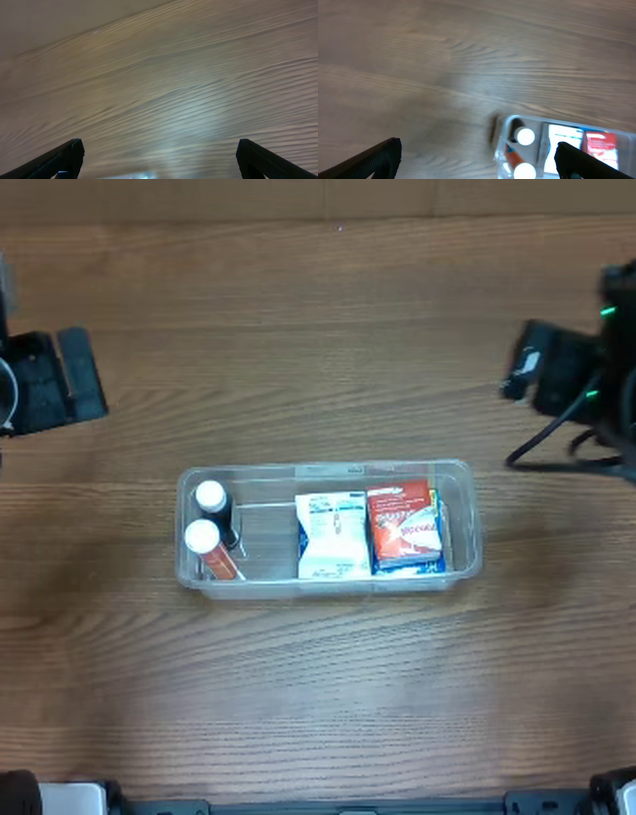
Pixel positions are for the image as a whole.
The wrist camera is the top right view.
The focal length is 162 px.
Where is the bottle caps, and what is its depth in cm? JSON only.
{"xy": [524, 136], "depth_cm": 28.4}
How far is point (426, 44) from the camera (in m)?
0.385
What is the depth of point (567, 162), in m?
0.082
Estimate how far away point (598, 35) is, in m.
0.441
